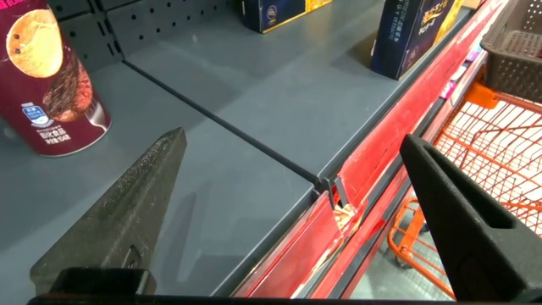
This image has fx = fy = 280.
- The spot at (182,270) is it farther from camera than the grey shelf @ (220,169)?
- No.
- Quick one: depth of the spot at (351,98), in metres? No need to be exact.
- The depth is 0.26 metres.
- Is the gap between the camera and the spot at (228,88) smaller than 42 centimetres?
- Yes.
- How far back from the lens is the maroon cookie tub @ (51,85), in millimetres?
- It's 197 millimetres away.
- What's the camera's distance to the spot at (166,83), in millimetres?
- I'd estimate 283 millimetres.
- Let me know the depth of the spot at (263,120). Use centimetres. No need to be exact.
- That's 24 centimetres.
